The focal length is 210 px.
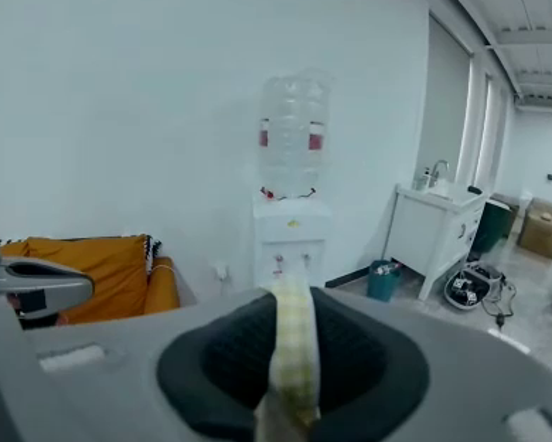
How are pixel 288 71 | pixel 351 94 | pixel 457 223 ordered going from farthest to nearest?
pixel 457 223 > pixel 351 94 > pixel 288 71

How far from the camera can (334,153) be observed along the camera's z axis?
1.139 meters

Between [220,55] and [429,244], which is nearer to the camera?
[220,55]

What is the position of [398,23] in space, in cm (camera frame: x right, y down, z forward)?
(82.4, -133.5, 93.3)

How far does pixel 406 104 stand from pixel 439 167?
2.419ft

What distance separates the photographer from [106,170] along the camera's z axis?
75.9cm

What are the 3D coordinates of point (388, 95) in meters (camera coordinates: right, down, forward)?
(0.738, -0.811, 1.130)

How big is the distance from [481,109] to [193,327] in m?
3.796

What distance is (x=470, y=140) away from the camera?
6.990 feet

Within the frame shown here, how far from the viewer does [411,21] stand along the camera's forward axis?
0.959 meters

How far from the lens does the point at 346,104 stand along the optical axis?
104.1 centimetres

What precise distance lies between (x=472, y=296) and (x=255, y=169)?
1.797 metres

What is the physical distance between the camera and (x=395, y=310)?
0.081 metres

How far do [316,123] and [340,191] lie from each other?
664 mm

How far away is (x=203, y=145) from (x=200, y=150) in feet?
0.090

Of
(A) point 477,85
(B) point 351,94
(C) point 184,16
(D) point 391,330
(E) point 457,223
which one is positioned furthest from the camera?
(A) point 477,85

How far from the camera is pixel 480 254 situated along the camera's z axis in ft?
6.114

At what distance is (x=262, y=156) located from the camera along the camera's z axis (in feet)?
2.553

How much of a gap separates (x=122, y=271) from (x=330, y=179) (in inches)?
42.93

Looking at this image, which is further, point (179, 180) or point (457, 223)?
point (457, 223)

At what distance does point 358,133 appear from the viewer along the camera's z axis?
115.2 centimetres

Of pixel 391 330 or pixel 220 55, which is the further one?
pixel 220 55

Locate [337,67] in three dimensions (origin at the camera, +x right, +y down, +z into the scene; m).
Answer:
(0.321, -0.823, 0.933)
